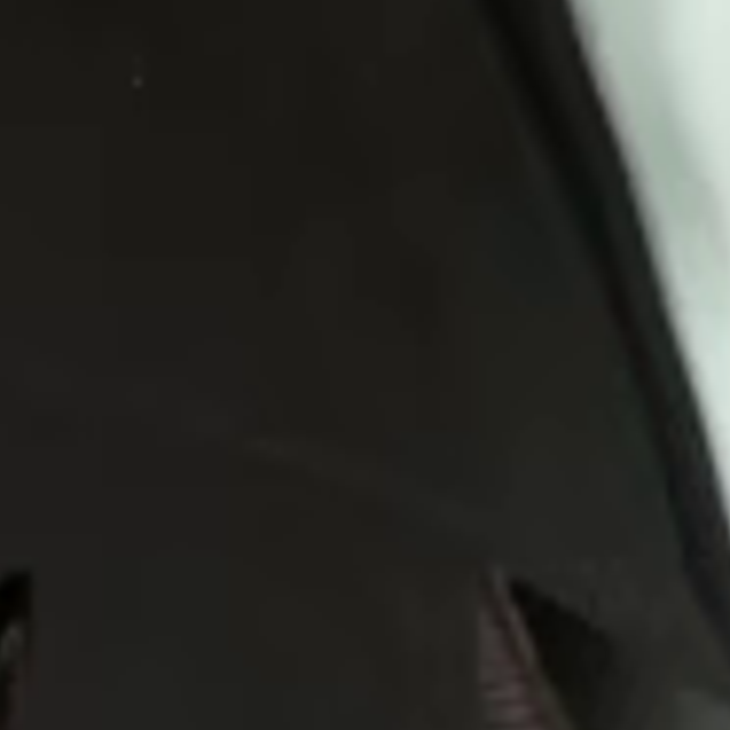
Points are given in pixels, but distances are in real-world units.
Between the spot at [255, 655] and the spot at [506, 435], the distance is 4.7 cm.
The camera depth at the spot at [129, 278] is 22.9 cm.
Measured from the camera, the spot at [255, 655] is 24.2 cm away.
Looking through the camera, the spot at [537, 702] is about 17.3 cm away.
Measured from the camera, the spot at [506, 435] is 22.5 cm away.
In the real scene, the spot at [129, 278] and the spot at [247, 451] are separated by 2.7 cm, point to point.
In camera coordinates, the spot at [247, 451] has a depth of 23.3 cm.
